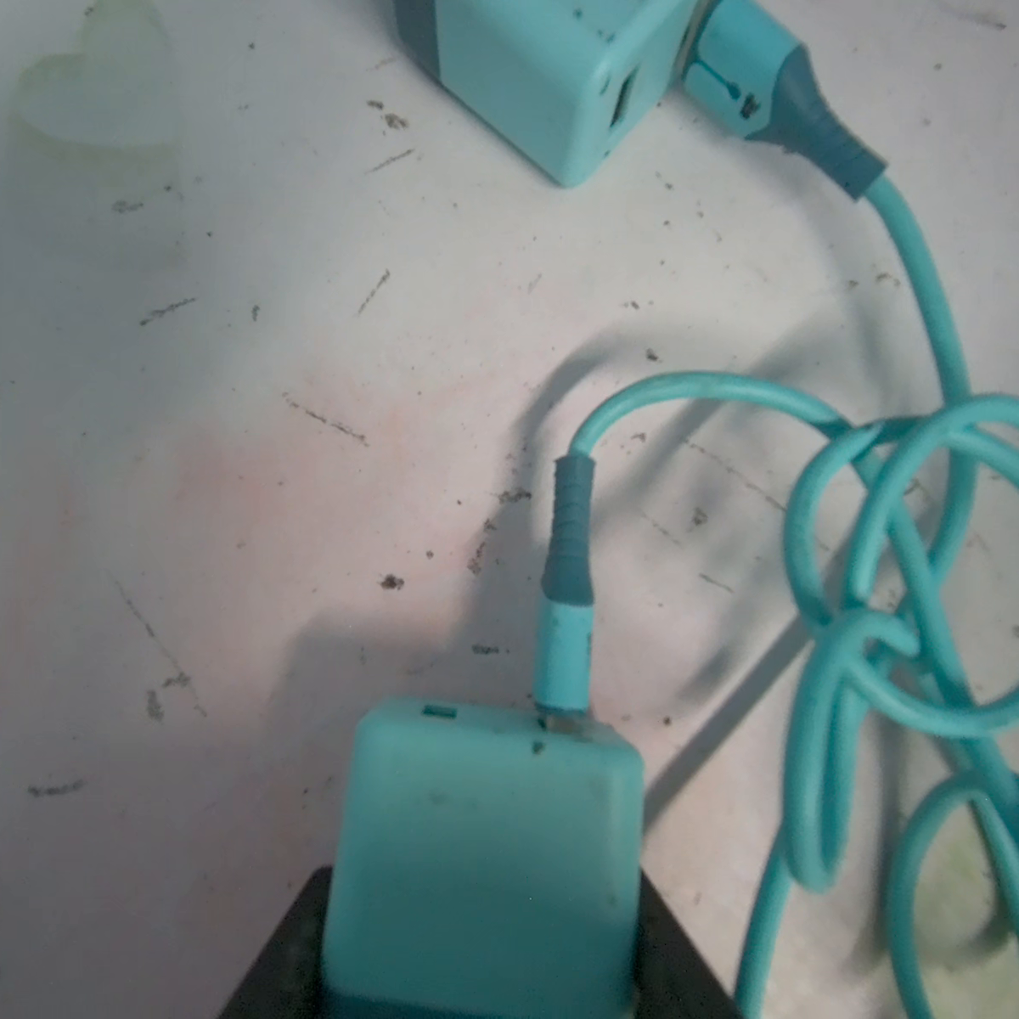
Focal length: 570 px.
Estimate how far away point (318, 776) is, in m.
0.102
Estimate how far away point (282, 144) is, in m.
0.112
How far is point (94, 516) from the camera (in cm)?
10.7
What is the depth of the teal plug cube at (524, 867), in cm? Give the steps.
True size ≈ 3.9 cm
Edges: (336, 856), (639, 874)
Size in pixels = sqrt((639 - 336)^2 + (874 - 856)^2) = 304 px
Depth = focal length * true size / size in pixels = 570 * 3.9 / 304 = 7.3 cm
